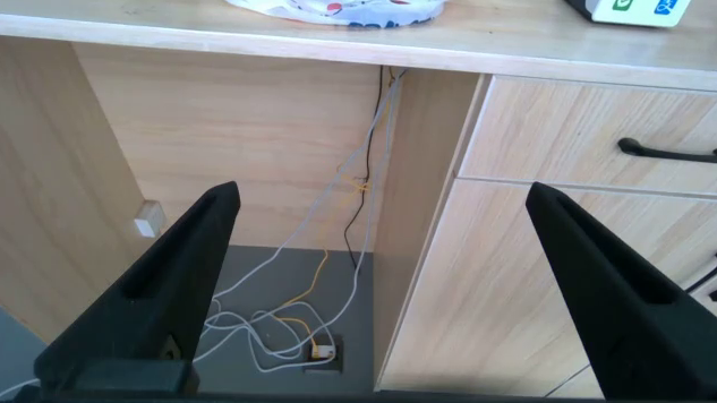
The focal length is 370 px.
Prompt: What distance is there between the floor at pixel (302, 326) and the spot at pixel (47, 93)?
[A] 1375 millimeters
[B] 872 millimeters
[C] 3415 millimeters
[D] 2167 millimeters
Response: [B] 872 millimeters

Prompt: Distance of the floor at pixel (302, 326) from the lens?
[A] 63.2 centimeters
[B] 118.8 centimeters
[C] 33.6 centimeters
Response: [B] 118.8 centimeters

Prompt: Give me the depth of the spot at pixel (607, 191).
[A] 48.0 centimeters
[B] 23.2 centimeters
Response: [A] 48.0 centimeters

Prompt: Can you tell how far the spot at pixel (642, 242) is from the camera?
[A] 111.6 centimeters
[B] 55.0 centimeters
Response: [B] 55.0 centimeters

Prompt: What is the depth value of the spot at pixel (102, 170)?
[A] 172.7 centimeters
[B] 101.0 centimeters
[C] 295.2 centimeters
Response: [B] 101.0 centimeters

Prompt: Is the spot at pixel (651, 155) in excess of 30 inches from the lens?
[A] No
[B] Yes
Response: [A] No

